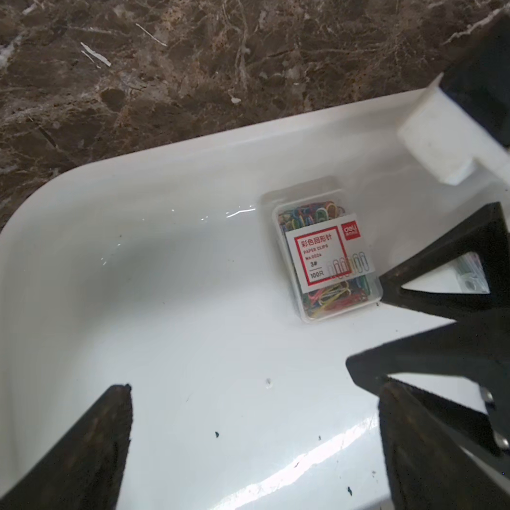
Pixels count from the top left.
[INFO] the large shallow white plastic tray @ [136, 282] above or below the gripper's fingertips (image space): above
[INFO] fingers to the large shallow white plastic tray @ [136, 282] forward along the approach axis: 4 inches
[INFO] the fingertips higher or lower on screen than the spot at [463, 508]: higher
